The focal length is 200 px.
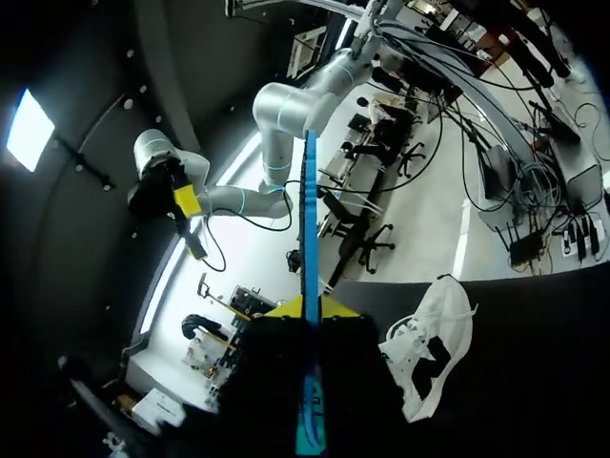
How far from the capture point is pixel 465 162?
1426 millimetres

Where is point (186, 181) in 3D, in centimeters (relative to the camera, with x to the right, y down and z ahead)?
(-15.8, -5.5, 21.8)

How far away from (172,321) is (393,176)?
15.632ft

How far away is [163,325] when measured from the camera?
253.4 cm

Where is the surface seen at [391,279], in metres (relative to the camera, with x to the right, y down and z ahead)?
(0.817, 0.547, 1.848)

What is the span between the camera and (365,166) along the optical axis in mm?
3773

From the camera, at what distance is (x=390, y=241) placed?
230.6 centimetres

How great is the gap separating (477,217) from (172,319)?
4.28m

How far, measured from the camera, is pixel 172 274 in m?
2.80

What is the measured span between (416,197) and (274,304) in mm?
2413

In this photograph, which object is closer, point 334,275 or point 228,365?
point 228,365

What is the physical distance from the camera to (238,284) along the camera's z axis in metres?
3.00

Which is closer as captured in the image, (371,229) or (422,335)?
(422,335)

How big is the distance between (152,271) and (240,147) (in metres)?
2.80

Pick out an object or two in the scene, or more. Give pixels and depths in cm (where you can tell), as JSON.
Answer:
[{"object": "insole", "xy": [310, 285]}, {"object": "shoe", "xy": [435, 343], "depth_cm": 20.6}]

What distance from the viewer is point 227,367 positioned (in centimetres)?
243.9

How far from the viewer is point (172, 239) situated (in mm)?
2838

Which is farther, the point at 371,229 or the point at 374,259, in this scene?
the point at 371,229
